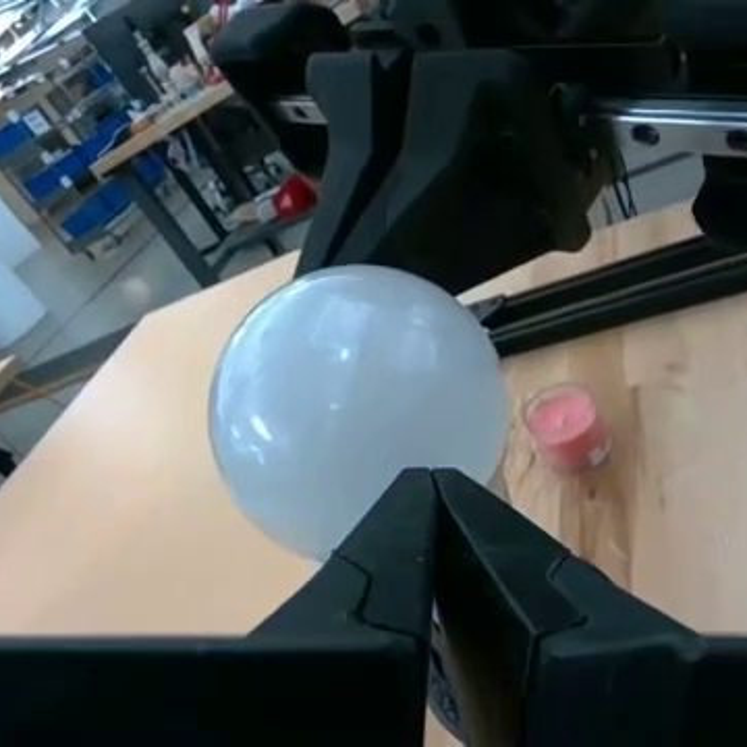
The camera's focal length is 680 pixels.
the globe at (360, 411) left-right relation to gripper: Left.
